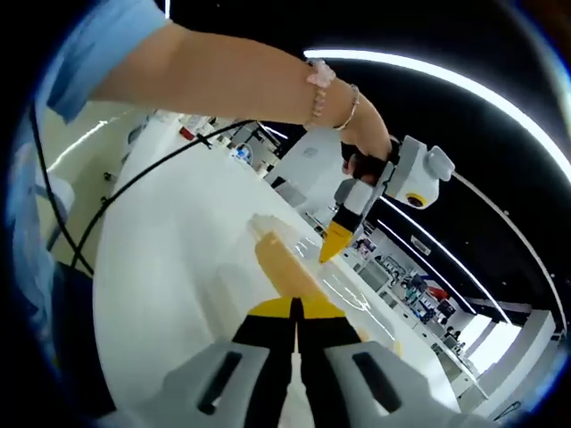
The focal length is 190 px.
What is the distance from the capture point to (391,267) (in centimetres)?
444.7

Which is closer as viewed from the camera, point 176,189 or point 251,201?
point 176,189

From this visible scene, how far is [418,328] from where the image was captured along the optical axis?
1.675m

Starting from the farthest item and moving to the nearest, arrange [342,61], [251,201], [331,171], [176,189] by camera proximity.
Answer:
[331,171] > [342,61] > [251,201] > [176,189]

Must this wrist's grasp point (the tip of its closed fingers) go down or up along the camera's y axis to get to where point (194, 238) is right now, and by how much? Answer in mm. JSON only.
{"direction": "up", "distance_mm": 29}

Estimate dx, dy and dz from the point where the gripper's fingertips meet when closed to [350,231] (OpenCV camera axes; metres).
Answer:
(0.046, -0.039, 0.066)

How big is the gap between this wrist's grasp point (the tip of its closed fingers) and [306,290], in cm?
0.8

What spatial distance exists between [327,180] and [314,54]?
7.122ft

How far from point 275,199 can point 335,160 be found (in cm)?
230.8

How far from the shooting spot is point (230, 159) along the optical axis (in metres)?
1.130

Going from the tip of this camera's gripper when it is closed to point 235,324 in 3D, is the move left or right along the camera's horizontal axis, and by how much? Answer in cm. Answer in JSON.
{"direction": "left", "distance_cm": 6.4}

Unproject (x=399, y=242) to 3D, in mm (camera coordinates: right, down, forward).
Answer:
(2793, 736, 4520)

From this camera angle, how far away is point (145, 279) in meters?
0.099

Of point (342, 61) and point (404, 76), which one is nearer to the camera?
point (404, 76)

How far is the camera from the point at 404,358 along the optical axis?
0.316 metres

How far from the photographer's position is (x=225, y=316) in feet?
0.446

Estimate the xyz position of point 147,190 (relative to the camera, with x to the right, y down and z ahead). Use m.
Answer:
(-0.188, -0.032, 0.181)

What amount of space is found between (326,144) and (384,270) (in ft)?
7.982

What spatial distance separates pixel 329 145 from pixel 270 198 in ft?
8.790

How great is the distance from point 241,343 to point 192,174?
392mm

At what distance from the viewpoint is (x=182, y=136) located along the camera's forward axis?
56.3 cm

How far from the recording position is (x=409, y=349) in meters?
0.414

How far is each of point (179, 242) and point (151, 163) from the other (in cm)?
17.9

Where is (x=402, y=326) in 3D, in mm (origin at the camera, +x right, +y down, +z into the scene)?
(523, 545, 693)

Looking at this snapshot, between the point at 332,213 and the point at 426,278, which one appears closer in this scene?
the point at 332,213

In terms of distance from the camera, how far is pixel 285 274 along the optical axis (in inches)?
5.63

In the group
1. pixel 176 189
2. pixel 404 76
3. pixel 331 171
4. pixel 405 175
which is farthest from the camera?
pixel 331 171
